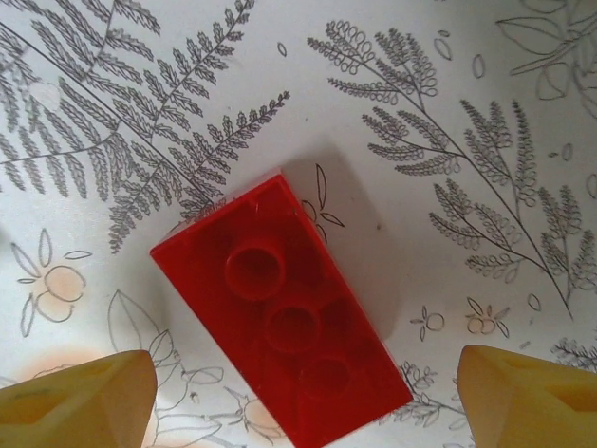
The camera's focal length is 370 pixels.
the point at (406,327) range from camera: 109 mm.
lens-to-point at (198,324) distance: 106 mm.
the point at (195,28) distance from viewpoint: 86 mm.
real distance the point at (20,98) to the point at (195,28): 45 mm.
